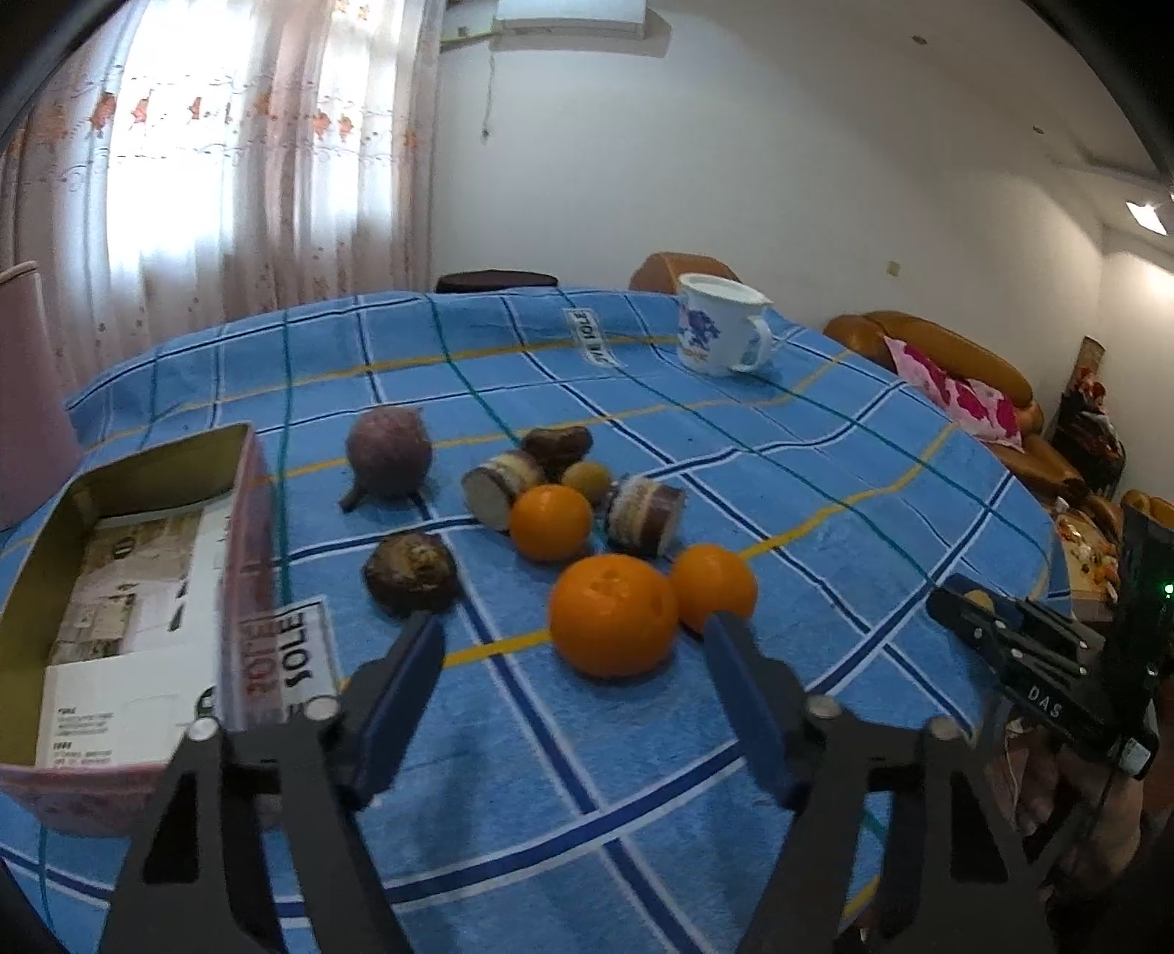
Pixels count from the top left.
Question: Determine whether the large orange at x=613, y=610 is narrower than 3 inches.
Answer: yep

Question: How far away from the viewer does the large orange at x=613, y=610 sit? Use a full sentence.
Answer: The distance from the camera to the large orange at x=613, y=610 is 143 millimetres.

